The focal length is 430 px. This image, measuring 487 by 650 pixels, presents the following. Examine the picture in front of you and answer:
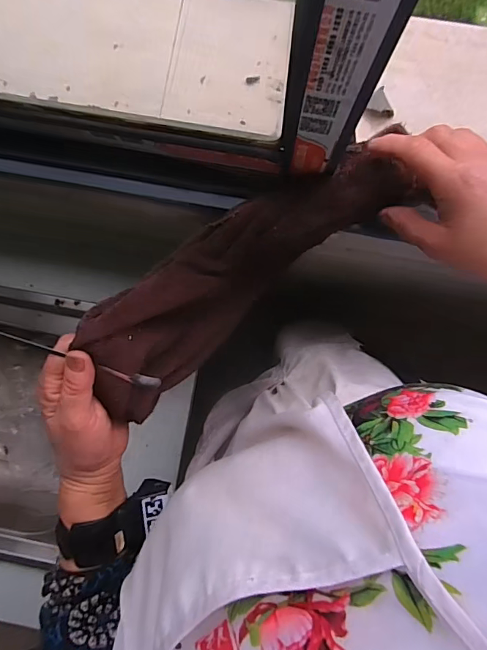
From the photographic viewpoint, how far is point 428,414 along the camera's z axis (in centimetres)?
23.2

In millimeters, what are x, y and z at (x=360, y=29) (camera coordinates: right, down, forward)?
(53, -133, 196)

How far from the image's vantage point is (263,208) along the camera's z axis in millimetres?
390

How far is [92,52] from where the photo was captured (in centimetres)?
42.8

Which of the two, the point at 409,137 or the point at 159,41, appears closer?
the point at 409,137

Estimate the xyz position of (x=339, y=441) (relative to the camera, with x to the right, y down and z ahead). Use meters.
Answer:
(0.051, 0.062, 0.227)

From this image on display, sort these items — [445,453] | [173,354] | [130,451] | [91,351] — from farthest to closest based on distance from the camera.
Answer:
[130,451] > [173,354] > [91,351] > [445,453]

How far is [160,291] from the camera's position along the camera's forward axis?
0.37 m

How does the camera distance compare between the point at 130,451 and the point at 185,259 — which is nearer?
the point at 185,259

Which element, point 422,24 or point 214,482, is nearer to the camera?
point 214,482

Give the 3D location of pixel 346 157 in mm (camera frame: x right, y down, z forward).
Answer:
(91, -147, 383)

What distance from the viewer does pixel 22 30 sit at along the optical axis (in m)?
0.44

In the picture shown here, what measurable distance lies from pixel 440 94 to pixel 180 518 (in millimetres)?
430

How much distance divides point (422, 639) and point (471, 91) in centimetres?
44.8

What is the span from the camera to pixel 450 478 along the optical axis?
0.646 feet

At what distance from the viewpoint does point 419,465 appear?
208 mm

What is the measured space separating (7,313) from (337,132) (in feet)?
2.10

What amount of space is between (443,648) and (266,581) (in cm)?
6.8

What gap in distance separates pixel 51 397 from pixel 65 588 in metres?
0.15

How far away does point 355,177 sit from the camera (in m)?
0.37

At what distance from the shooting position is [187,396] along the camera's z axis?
628mm

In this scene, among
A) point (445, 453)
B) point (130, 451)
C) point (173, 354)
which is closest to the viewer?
point (445, 453)

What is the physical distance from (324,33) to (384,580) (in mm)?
242
